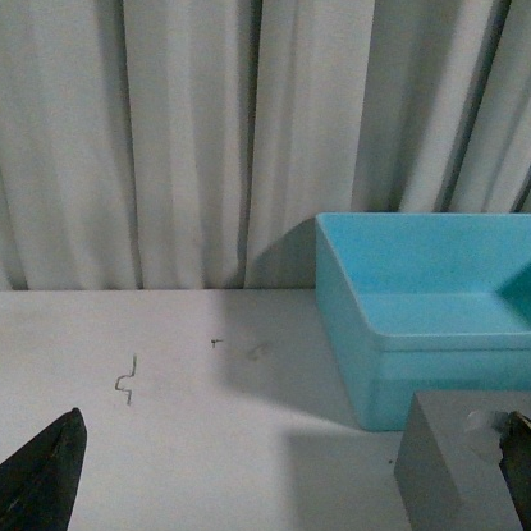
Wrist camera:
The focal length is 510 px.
Operator: How far does the TCP still need to travel forward to reach the level of the box at x=440, y=355 in cm?
Robot: 22.8
Operator: How far to the left or right of where the gripper is pointing is the box at x=440, y=355 in cm?
Robot: right: 14.1
